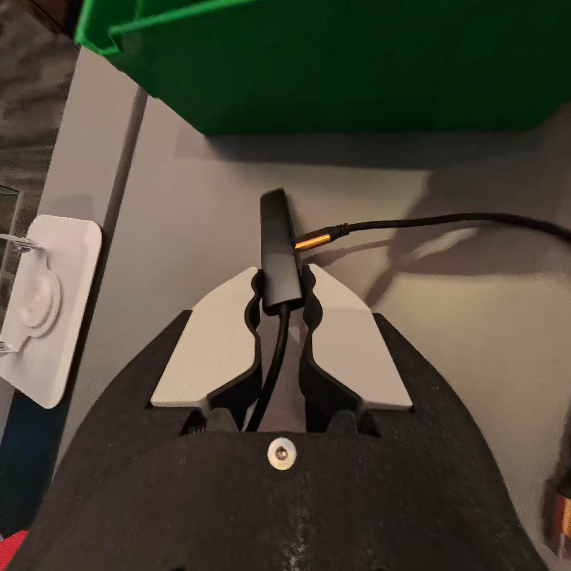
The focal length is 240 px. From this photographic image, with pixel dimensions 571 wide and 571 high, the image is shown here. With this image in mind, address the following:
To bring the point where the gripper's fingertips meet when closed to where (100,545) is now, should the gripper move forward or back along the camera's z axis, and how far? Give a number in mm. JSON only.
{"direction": "back", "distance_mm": 106}

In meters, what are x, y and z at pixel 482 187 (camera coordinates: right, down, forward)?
(0.124, -0.062, 0.151)

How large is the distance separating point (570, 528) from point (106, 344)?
364mm

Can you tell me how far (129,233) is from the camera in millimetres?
266

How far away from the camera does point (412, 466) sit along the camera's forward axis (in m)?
0.048

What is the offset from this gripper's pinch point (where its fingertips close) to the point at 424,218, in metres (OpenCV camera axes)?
(0.093, -0.036, 0.014)

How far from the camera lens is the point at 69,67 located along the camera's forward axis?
180.4cm

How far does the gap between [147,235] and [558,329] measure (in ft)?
1.080

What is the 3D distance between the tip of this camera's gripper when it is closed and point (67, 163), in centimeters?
39.1

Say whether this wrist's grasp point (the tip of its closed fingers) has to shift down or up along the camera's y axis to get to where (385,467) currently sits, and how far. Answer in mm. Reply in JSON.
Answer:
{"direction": "down", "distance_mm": 45}

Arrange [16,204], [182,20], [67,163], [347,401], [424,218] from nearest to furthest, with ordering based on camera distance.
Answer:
[347,401]
[182,20]
[424,218]
[67,163]
[16,204]

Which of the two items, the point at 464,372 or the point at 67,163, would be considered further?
the point at 67,163

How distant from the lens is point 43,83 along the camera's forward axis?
6.358 feet

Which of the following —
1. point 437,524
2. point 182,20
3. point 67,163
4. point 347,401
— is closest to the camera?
point 437,524

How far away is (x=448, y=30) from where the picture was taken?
9.9 cm

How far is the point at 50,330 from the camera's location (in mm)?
294

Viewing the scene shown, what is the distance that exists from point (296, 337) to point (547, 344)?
5.70 inches

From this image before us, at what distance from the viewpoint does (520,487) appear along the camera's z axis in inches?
5.03

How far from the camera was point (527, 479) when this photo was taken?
0.418 ft

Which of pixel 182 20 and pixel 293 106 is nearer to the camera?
pixel 182 20

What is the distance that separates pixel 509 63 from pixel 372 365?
14.8cm

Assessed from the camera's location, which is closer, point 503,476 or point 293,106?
point 503,476

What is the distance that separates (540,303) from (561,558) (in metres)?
0.127

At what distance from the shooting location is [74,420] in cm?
26.4

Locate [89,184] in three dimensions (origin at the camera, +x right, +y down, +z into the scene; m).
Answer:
(-0.251, -0.130, 0.307)

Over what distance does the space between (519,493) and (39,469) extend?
1.465ft

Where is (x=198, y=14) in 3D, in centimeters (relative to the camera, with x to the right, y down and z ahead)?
(-4.2, -13.1, 11.6)
